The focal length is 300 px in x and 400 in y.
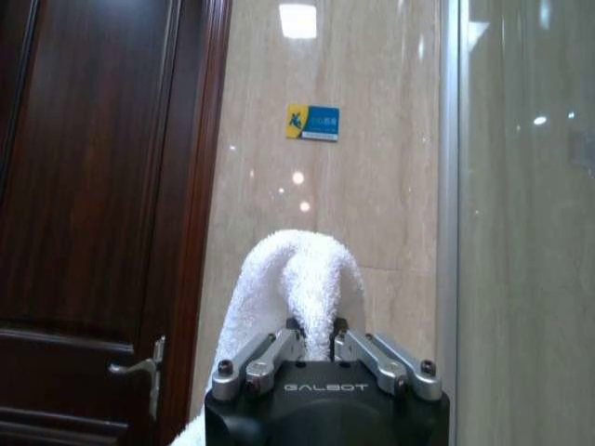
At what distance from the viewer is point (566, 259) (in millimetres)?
661

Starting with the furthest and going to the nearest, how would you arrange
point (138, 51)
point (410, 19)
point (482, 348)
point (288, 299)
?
point (138, 51), point (410, 19), point (482, 348), point (288, 299)

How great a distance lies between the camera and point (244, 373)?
0.420 feet

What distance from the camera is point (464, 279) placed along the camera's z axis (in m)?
0.63

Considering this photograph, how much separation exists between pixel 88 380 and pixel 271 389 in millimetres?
842

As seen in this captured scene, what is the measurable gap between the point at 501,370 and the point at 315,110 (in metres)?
0.58

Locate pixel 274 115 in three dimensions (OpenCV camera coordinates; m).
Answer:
(-0.064, -0.203, 0.704)

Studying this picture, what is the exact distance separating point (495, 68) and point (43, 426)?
126.6cm

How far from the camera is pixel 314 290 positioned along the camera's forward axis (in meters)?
0.19

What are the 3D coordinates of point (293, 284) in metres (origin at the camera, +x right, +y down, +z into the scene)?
(-0.006, 0.027, 0.203)

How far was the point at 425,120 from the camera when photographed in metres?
0.69

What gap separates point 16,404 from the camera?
29.01 inches

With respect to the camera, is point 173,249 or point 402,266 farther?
point 173,249

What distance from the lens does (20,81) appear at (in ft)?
2.76

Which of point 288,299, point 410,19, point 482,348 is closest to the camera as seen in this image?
point 288,299

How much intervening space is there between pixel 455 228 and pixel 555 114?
0.32 metres

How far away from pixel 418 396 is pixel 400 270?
560 millimetres

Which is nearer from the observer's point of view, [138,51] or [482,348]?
[482,348]

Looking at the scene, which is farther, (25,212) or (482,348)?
(25,212)

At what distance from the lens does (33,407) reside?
0.73 m

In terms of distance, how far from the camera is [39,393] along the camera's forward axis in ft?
2.42

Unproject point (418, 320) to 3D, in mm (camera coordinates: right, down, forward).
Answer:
(249, 143, 638)

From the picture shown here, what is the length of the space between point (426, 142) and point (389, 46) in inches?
7.79
